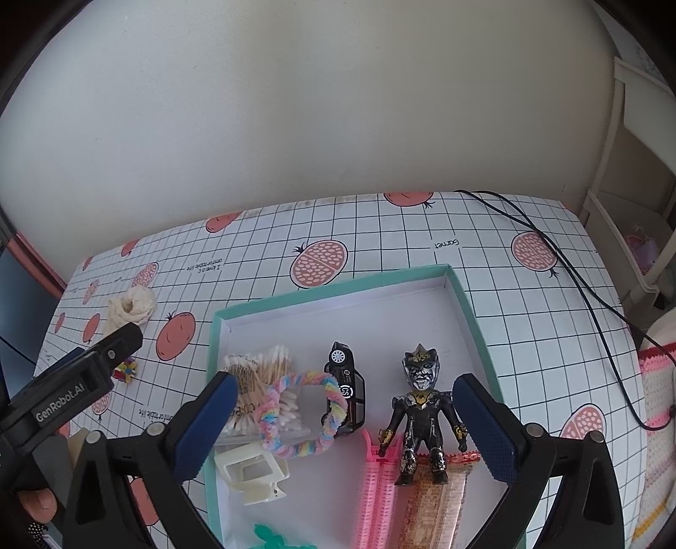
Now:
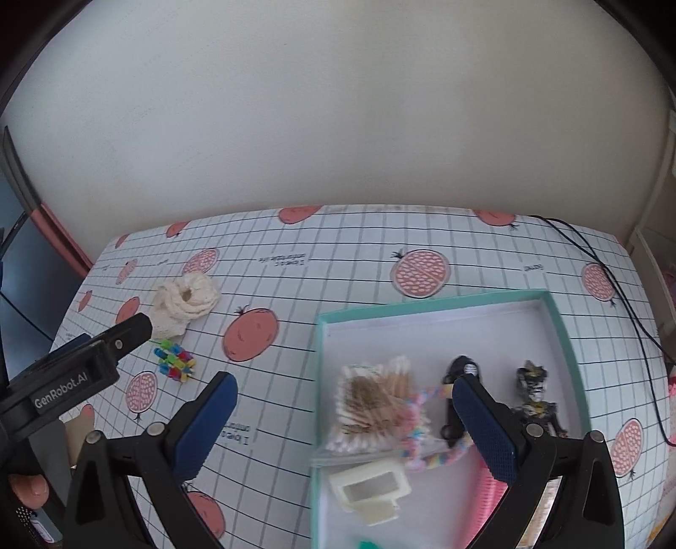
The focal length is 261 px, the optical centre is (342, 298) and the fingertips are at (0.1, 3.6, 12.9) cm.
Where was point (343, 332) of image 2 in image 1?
[243, 327]
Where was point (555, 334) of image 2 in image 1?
[462, 313]
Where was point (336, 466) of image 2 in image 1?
[221, 446]
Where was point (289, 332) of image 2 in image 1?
[202, 330]
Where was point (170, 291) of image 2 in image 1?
[115, 304]
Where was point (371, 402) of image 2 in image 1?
[243, 388]
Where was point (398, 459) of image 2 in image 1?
[260, 442]
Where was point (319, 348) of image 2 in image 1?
[213, 342]
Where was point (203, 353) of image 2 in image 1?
[142, 356]
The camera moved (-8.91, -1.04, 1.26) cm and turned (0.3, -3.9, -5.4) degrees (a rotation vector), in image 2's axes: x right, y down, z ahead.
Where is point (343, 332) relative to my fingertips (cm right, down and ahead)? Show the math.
Same point in image 1: (243, 327)
Lens distortion: too large to triangulate
Depth by eye ≈ 24.3 cm
Right of the camera = (x - centre x) × depth / focal length = (343 - 342) × 24.3 / 261 = 0.1 cm
Down from the camera = (y - centre y) × depth / focal length = (332 - 298) × 24.3 / 261 = 3.2 cm
From the fingertips = (right, down, depth) - fingertips = (0.1, 3.2, 24.3) - (0.1, 3.6, 12.9) = (0.0, -0.4, 11.4) cm
Between the fingers? no
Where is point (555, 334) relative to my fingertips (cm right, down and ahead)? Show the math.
Same point in image 1: (462, 313)
Lens distortion: too large to triangulate
Depth by eye ≈ 18.4 cm
Right of the camera ≈ 20.3 cm
Down from the camera ≈ 3.4 cm
From the fingertips = (right, down, depth) - fingertips = (20.3, 3.4, 18.4) - (0.1, 3.6, 12.9) = (20.2, -0.2, 5.5) cm
Between the fingers? no
